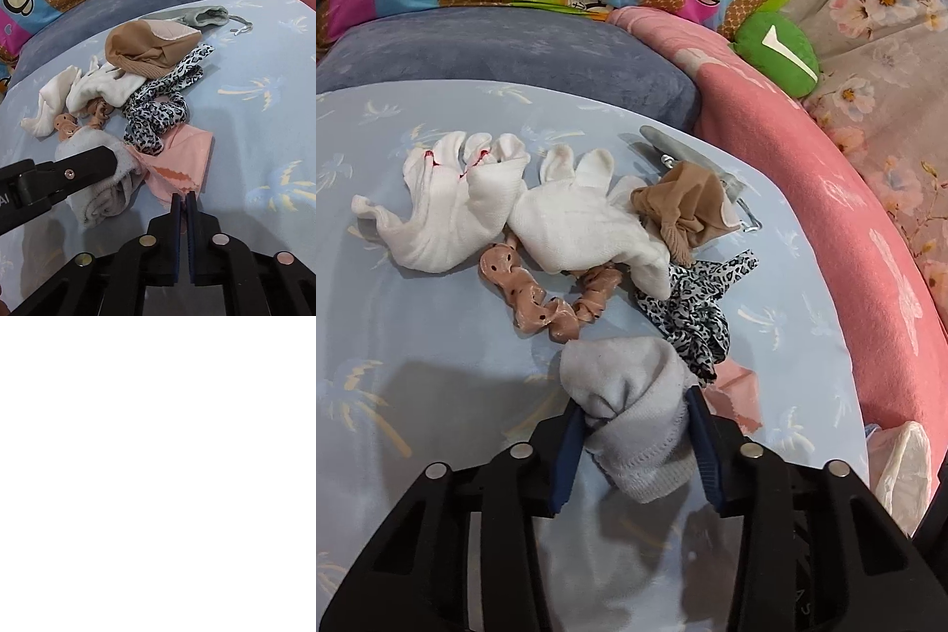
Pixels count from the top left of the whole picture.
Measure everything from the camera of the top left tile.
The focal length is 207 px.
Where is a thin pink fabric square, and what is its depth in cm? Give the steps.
Location: (183, 160)
Edge pixels: (144, 177), (211, 150)
Apparent span = √((211 - 144)² + (177 - 150)²) = 72 px
Physical span ≈ 4.8 cm
Depth = focal length · physical span / apparent span = 207 · 4.8 / 72 = 13.8 cm
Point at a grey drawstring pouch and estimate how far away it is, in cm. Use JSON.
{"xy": [199, 16], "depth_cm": 18.2}
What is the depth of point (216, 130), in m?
0.146
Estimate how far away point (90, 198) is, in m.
0.114
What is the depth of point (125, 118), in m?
0.173
